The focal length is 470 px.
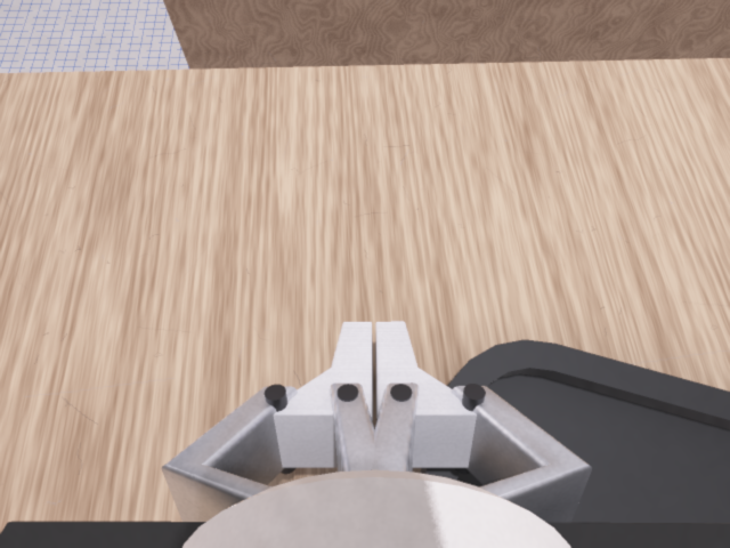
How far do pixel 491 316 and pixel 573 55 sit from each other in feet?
1.513

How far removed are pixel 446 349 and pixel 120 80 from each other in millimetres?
151

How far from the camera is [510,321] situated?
14.1 cm

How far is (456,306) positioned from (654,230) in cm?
7.2

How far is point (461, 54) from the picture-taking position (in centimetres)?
48.3

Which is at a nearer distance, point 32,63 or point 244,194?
point 244,194

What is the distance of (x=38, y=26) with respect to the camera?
3.364 feet

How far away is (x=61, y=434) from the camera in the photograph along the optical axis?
4.91 inches

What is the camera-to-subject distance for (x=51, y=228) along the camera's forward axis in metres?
0.149

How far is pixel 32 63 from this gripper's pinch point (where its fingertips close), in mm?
1190

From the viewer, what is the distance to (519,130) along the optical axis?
0.170 metres

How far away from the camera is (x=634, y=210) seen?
0.518 ft

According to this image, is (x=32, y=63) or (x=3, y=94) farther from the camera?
(x=32, y=63)

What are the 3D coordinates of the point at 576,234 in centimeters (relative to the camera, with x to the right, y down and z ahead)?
(6.8, -1.3, 15.3)

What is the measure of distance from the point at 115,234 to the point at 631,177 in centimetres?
17.2

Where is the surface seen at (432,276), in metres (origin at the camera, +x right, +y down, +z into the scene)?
(0.021, 0.001, 0.146)

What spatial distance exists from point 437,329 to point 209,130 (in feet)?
0.342

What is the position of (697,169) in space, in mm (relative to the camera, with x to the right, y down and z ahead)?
(116, -36, 165)

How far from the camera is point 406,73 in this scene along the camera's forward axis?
0.590 feet

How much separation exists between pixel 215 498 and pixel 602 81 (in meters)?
0.189

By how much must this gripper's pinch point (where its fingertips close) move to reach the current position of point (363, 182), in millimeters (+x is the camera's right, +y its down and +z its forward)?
(-3, -50, 32)

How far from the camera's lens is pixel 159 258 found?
0.479 feet
